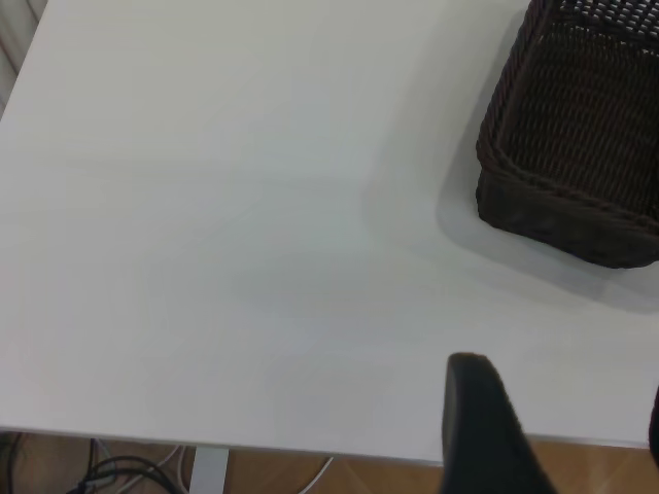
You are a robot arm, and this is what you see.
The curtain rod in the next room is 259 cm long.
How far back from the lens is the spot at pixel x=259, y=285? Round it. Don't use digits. twenty inches
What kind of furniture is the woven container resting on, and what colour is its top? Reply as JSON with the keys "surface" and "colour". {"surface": "table", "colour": "white"}
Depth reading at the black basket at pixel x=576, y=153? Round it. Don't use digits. twenty-two inches
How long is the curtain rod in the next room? 259 cm
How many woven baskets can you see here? There is one woven basket.
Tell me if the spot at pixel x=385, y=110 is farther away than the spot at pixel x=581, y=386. yes
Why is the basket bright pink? It isn't pink; it's dark brown or black.
